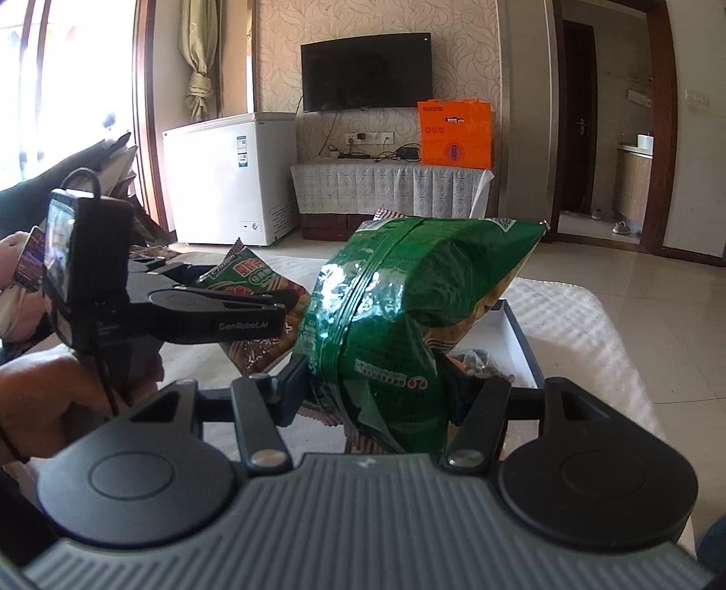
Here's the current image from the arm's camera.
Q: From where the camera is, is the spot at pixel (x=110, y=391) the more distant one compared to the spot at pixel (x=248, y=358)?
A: No
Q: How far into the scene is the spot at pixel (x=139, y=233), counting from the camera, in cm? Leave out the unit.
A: 131
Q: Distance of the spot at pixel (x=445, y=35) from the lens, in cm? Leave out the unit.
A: 177
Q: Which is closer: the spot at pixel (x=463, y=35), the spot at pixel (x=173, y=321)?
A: spot at pixel (x=173, y=321)
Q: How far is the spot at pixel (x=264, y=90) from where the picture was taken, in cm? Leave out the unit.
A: 225
